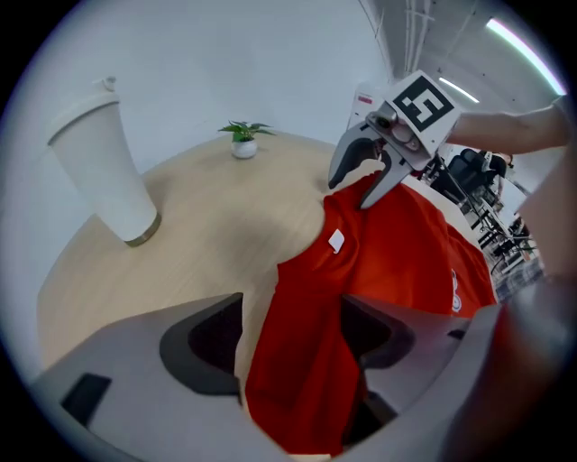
The distance from the camera to the surface at (405,254) is 0.155 meters.
Seen from the camera, of the surface at (280,283) and the surface at (357,142) the further one is the surface at (357,142).
How much farther the surface at (239,124) is than the surface at (178,295) from the camera: 0.147 meters.
The estimated depth of the surface at (386,132) from the camera is 0.138 meters.
From the lens, the surface at (407,261) is about 0.146 meters away.
In the real scene, the surface at (407,261) and the surface at (405,254) are separated by 0.012 meters, point to point.
